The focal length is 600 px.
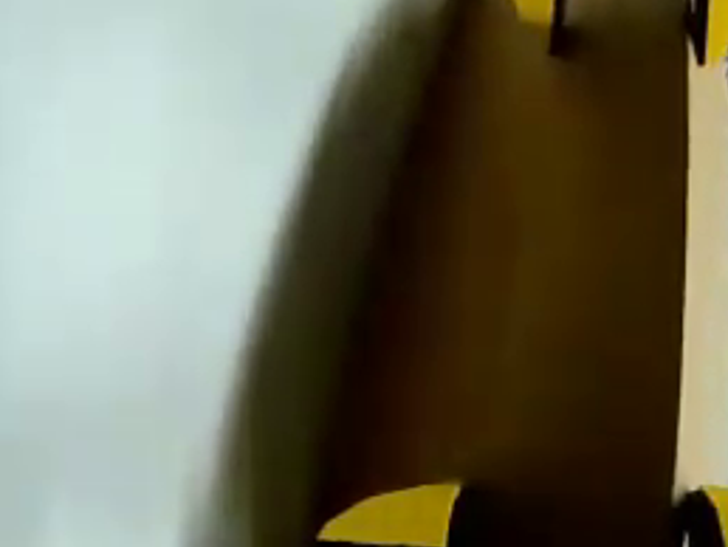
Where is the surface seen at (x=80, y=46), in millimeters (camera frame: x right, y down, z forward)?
(-65, -45, 111)

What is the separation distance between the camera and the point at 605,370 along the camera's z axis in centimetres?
11.2

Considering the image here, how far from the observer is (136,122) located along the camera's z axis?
125 mm

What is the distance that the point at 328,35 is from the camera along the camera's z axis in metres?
0.172

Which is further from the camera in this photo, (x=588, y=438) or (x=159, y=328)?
(x=159, y=328)

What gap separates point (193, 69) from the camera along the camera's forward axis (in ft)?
0.443

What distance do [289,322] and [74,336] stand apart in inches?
2.52

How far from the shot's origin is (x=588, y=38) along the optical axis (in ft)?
0.522

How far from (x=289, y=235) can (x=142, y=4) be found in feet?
0.239

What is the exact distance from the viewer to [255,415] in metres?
0.152

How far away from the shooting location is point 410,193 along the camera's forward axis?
0.572 ft

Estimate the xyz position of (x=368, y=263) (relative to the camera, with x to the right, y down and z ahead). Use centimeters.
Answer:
(0.1, -0.3, 19.0)

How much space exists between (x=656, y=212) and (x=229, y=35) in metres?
0.114

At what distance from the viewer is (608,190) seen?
13.0 cm

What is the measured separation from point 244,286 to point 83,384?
0.167ft

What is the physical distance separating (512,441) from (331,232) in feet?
0.277

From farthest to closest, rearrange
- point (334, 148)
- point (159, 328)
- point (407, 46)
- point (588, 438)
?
point (407, 46) > point (334, 148) > point (159, 328) > point (588, 438)

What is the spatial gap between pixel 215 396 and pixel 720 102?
18.5 centimetres

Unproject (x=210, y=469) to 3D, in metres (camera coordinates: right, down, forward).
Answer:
(-0.041, 0.048, 0.139)

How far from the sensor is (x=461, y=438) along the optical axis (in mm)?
126

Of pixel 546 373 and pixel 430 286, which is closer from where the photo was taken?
pixel 546 373

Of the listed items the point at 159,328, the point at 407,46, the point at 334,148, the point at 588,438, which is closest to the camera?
the point at 588,438
